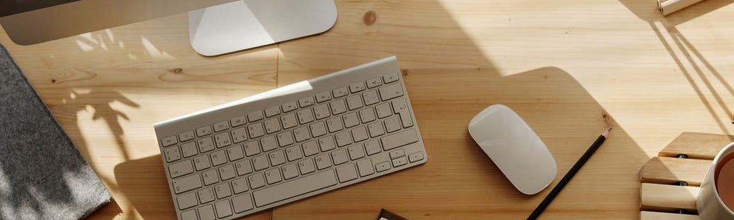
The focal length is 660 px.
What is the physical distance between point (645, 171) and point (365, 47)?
1.13 ft

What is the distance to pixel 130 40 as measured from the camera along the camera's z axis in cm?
82

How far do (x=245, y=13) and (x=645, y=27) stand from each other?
0.48 m

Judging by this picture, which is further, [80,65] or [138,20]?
[80,65]

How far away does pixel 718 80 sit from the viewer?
74 centimetres

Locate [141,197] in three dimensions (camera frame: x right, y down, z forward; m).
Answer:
(-0.24, 0.09, 0.73)

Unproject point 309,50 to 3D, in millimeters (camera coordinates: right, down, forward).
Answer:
(-66, -71, 789)

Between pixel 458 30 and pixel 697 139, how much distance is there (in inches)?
11.7

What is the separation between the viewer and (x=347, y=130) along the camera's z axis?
0.73 m

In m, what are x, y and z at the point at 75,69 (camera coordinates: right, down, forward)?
(-0.34, -0.05, 0.80)

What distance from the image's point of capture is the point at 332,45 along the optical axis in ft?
2.59

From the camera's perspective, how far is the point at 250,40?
793 mm

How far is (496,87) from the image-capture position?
0.75 m

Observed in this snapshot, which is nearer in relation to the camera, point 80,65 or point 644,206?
point 644,206

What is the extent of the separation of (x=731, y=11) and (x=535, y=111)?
280 mm

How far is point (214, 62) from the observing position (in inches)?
31.2

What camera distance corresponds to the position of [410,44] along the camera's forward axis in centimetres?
79

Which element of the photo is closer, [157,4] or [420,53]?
[157,4]

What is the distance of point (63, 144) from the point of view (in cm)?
75

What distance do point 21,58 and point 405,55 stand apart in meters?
0.45

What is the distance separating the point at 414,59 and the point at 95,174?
1.23 feet
